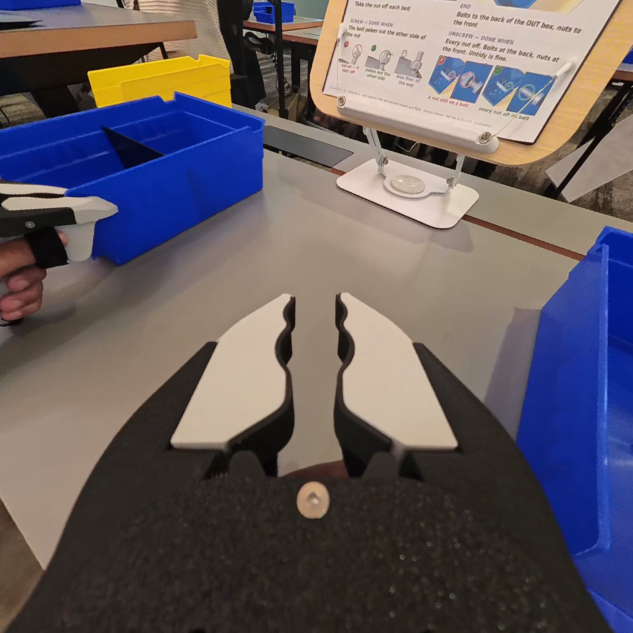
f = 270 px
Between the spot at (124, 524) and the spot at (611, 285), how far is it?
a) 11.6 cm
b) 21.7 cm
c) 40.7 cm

c

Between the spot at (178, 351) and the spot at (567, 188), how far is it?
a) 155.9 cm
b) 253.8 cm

b

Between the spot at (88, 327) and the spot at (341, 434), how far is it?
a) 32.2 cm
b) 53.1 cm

a

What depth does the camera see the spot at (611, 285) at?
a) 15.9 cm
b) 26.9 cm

b

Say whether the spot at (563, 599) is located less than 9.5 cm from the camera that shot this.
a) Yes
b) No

a

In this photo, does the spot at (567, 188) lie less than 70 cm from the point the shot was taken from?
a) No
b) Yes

a

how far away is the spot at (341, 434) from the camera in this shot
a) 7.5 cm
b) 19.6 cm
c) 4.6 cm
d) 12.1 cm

a

